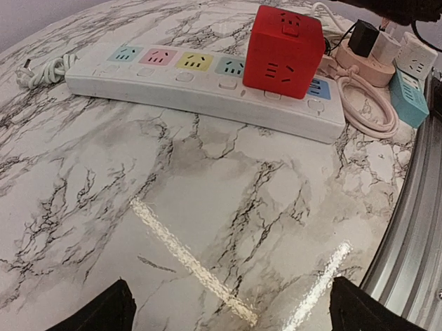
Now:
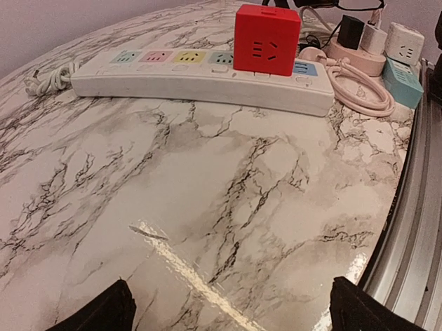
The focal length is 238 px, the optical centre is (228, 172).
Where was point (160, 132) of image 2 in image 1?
[163, 149]
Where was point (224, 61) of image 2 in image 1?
[232, 71]
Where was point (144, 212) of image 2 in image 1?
[152, 242]
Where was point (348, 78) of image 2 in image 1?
[355, 89]
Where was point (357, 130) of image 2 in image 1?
[360, 155]
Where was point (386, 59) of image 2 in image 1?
[395, 70]
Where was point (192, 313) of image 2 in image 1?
out of view
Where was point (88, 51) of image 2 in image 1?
[82, 33]
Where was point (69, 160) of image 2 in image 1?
[69, 175]
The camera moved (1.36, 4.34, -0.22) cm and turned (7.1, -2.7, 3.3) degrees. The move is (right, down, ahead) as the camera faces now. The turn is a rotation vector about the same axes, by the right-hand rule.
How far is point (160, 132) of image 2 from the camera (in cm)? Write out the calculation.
In image 1: (163, 149)
Lens distortion: small
Corrected for the turn = (163, 149) rotated by (-7.1, 2.7, -3.3) degrees = (175, 182)
Disparity in y = 182 - 132 = 50 px
Pixels from centre = 182 - 172 = 10 px
Depth = (focal length × move down - pixels from centre × move ahead) / disparity = (238 × 4.34 - 10 × (-0.22)) / 50 = (1032.92 - (-2.2)) / 50 = 1035.12 / 50 = 20.7 cm
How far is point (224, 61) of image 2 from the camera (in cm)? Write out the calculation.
In image 1: (232, 71)
Lens distortion: too large to triangulate
Depth ≈ 23.2 cm
